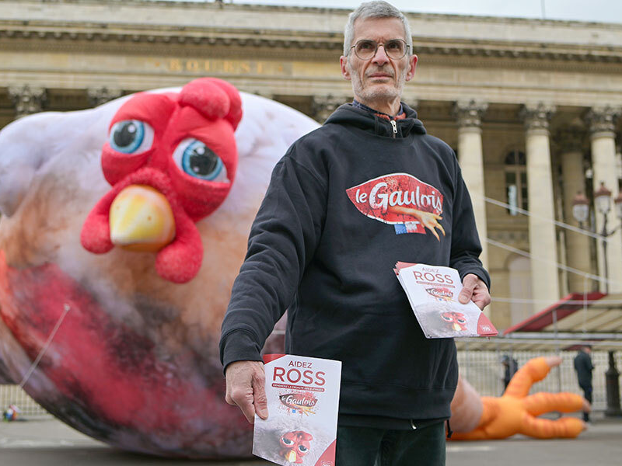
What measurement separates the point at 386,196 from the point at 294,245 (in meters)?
0.35

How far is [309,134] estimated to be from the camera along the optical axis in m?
2.43

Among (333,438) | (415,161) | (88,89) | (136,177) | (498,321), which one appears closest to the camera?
(333,438)

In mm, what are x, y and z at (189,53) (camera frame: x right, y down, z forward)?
(-4427, -6520, 28400)

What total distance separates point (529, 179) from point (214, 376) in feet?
86.4

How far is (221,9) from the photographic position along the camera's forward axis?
29.8 m

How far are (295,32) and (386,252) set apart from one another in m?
27.4

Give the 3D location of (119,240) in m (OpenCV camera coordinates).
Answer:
(-1.22, 0.05, 4.97)

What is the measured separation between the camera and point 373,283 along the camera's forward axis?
222 centimetres

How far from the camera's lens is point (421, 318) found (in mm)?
2140

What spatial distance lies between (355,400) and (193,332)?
12.1 feet

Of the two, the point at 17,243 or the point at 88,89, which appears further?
the point at 88,89

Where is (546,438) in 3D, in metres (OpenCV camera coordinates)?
(2.69, 2.35, 8.96)

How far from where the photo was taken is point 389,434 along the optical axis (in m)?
2.31

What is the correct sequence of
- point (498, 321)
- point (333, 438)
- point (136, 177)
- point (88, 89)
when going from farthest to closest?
point (498, 321) > point (88, 89) > point (136, 177) > point (333, 438)

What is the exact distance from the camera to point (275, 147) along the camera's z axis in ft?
20.2

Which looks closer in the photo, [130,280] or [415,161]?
[415,161]

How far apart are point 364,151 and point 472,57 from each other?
28951 mm

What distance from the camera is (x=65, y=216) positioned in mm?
5850

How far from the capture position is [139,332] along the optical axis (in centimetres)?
577

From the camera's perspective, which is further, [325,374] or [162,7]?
[162,7]

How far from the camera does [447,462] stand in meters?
7.76

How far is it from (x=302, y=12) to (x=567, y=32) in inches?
426
